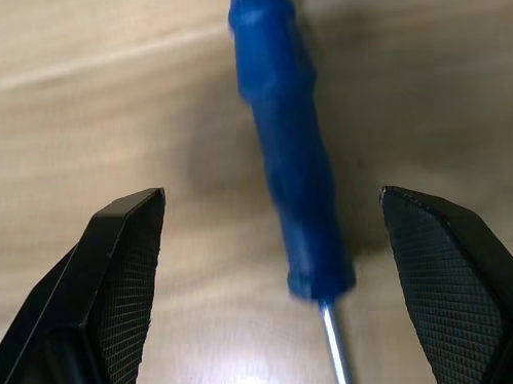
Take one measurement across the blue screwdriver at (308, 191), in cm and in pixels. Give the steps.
True span ≈ 1.7 cm
Edges: (273, 199), (334, 187)
Apparent span = √((334 − 273)² + (199 − 187)²) = 62 px
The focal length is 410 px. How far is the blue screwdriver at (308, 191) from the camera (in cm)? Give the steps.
Depth = focal length × true span / apparent span = 410 × 1.7 / 62 = 11.2 cm
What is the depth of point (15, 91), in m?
0.148
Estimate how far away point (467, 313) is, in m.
0.067
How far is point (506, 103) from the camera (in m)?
0.117
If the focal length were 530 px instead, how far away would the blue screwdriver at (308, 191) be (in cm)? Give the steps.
Depth = focal length × true span / apparent span = 530 × 1.7 / 62 = 14.5 cm
